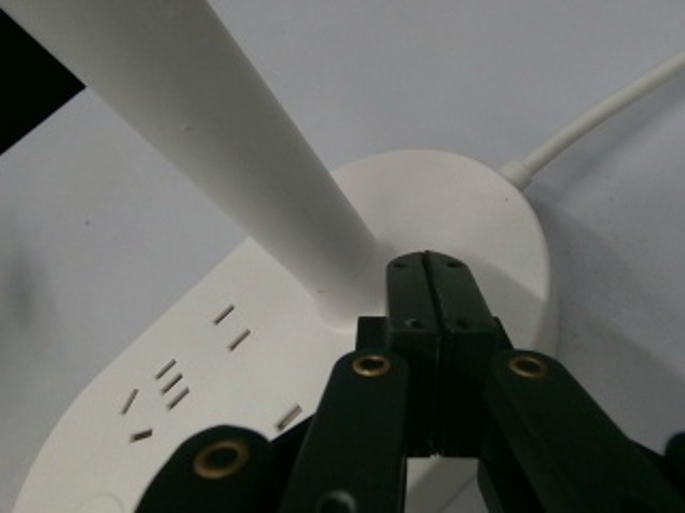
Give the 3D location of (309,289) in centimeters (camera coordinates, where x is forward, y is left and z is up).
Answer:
(11.9, 0.8, -0.8)

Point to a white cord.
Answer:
(647, 82)

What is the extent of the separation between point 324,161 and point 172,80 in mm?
150

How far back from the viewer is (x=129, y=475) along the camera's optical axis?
0.13m

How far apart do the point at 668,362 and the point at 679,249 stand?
1.36 inches

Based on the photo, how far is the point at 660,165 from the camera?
0.462 ft

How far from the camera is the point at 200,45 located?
0.07 m

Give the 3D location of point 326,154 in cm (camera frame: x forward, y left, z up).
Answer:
(21.9, 0.7, 4.8)

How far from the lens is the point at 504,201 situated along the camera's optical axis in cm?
12.5

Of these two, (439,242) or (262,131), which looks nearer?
(262,131)

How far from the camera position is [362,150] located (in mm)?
209

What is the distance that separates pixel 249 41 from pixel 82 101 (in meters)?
0.17

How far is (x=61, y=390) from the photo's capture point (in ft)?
0.70

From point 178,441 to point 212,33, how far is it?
0.349 feet

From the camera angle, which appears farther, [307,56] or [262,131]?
[307,56]

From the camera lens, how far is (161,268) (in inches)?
9.01

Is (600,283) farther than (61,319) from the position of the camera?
No

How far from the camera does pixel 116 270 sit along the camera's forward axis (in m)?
0.24
